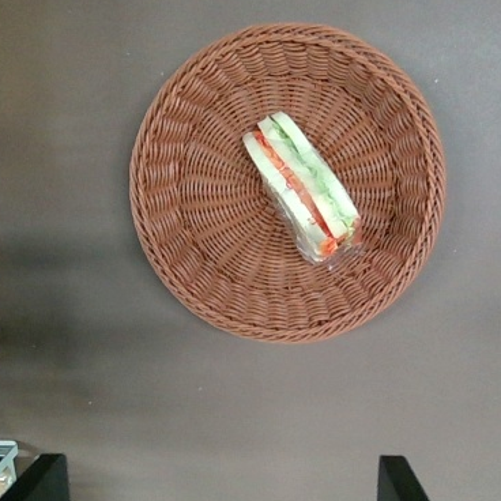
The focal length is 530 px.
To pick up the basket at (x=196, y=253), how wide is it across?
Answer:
It measures about 29.3 cm.
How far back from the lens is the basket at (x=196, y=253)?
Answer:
I'd say 55.2 cm.
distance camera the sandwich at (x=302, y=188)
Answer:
Depth: 45.0 cm.
